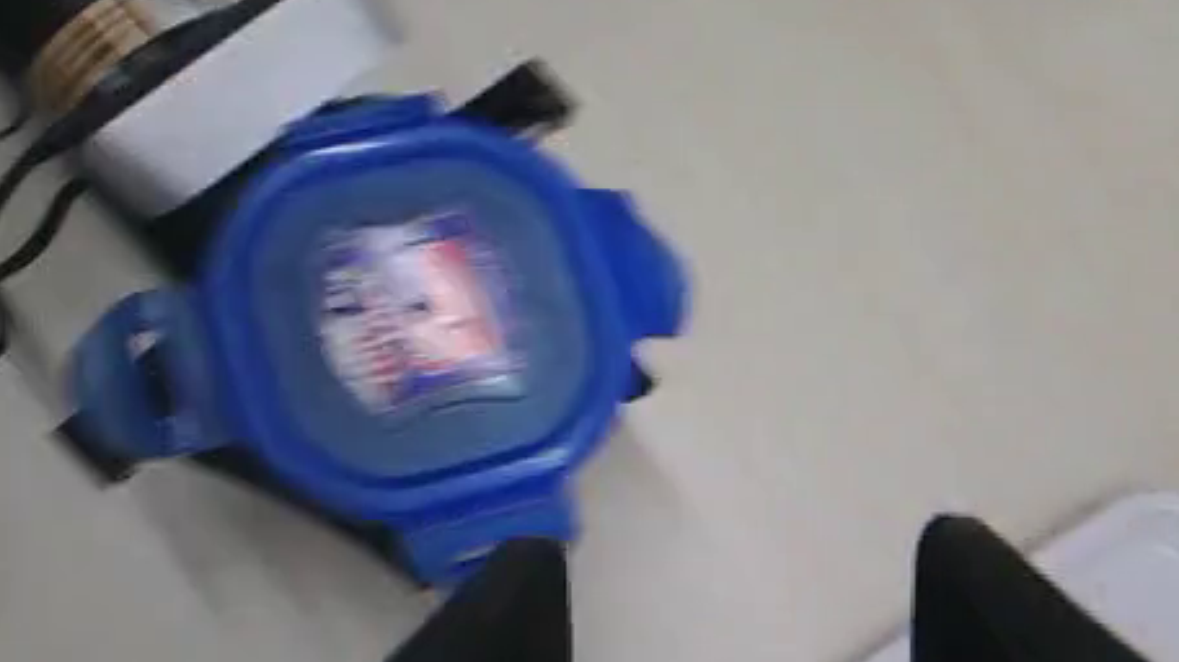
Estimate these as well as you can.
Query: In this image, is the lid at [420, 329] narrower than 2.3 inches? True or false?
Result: false
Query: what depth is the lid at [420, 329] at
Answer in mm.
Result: 273 millimetres
